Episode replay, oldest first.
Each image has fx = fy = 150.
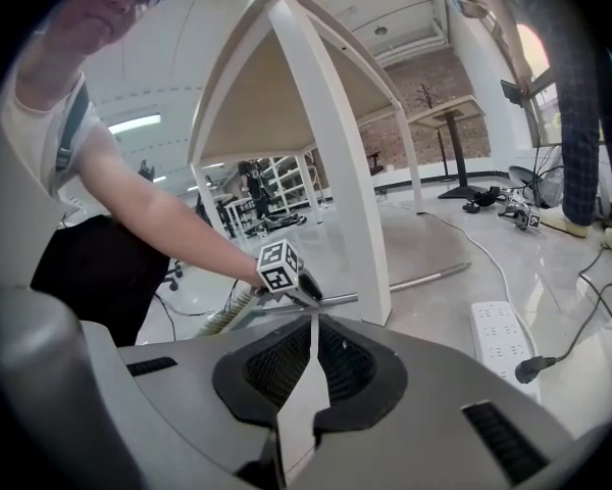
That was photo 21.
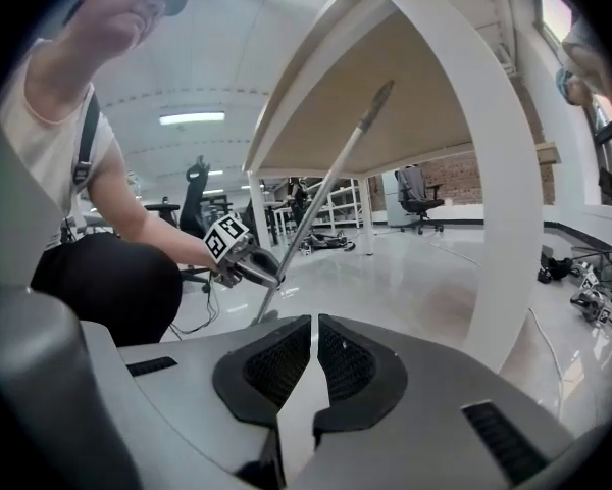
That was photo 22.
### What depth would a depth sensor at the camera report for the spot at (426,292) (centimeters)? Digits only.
58.0

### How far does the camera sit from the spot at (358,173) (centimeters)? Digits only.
117.4

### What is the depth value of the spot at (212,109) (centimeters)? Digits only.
210.4

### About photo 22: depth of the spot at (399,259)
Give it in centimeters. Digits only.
105.6

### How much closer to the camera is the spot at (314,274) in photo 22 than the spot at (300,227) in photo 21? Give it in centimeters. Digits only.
53.8

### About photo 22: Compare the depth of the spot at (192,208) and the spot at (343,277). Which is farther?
spot at (192,208)

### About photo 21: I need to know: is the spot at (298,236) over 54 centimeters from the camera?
Yes

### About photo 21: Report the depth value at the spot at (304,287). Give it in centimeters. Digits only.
40.2

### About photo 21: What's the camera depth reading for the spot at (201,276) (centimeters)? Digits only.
108.4

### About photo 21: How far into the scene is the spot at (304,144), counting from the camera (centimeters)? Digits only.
114.7

